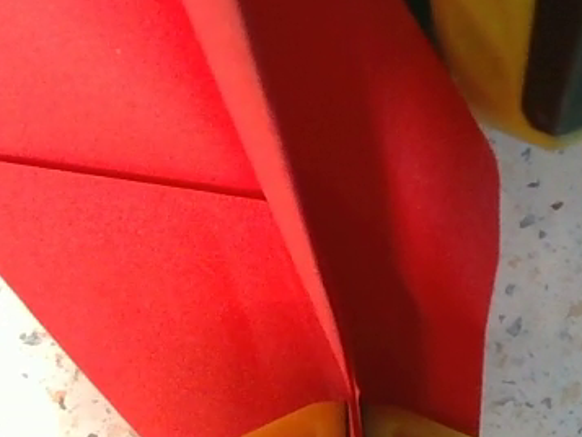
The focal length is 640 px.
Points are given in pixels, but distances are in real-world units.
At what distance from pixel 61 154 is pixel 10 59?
1.6 cm

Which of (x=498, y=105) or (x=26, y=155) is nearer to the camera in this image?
(x=498, y=105)

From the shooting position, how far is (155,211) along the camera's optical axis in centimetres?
10.7

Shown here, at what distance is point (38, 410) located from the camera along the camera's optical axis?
0.110 metres

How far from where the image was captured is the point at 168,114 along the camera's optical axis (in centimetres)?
10.4

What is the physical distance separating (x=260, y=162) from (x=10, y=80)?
40 mm

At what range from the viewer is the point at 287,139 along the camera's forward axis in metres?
0.102

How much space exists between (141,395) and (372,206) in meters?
0.051

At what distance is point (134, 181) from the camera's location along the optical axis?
106mm

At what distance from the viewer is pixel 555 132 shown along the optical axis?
6.1 centimetres

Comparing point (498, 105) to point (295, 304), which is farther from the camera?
point (295, 304)

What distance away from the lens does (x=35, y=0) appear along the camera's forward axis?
98 millimetres

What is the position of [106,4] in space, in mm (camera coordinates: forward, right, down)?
(98, -28, -33)

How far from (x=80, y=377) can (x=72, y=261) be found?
0.020 meters

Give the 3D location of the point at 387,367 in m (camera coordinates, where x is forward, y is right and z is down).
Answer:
(0.116, 0.018, 0.027)

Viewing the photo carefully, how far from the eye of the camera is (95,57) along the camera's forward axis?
101mm

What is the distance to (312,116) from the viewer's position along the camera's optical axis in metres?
0.102

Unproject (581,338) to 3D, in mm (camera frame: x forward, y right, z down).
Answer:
(125, 59, 24)

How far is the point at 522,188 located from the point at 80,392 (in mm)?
87

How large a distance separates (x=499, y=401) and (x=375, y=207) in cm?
4.9

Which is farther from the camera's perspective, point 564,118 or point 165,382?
point 165,382
